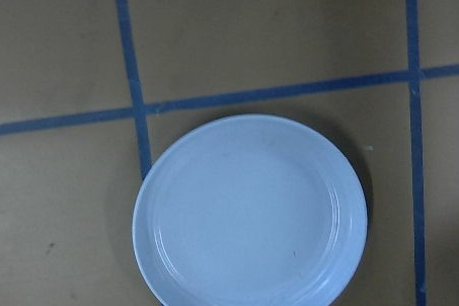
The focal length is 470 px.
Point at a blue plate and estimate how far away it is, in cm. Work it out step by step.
Location: (250, 217)
Endpoints: (133, 225), (366, 225)
Size in the image = 366 − 133 = 233 px
True size ≈ 20.3 cm
Distance from the camera = focal length × true size / size in the image = 470 × 20.3 / 233 = 40.9 cm
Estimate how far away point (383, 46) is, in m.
0.400
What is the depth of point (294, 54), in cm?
39.9
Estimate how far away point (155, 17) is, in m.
0.390
